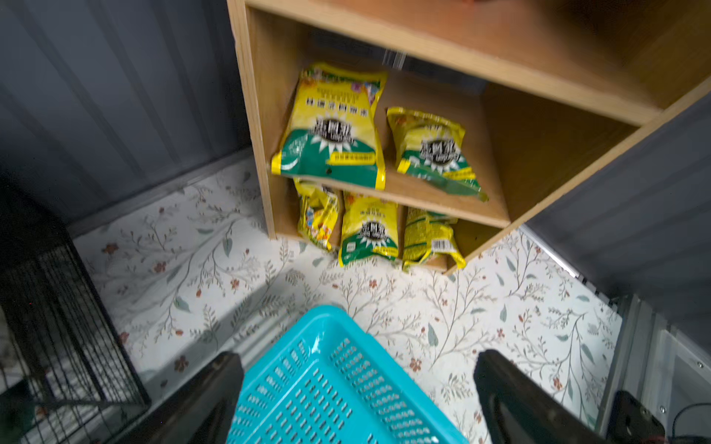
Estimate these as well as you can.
**Question:** The spot at pixel 538,314 is how far from the camera, in mm?
**Answer:** The estimated depth of the spot at pixel 538,314 from the camera is 448 mm.

**Question:** Let me know the depth of the spot at pixel 117,421. Measure in mm.
**Answer:** The spot at pixel 117,421 lies at roughly 276 mm from the camera.

**Question:** I'd like to know which is nearer the camera: the spot at pixel 512,416 or the spot at pixel 511,222.
**Answer:** Checking the spot at pixel 512,416 against the spot at pixel 511,222, the one with less depth is the spot at pixel 512,416.

**Question:** Of the spot at pixel 443,311 and the spot at pixel 519,203, which one is farther from the camera?
**Answer:** Of the pair the spot at pixel 519,203 and the spot at pixel 443,311, the one farther out is the spot at pixel 443,311.

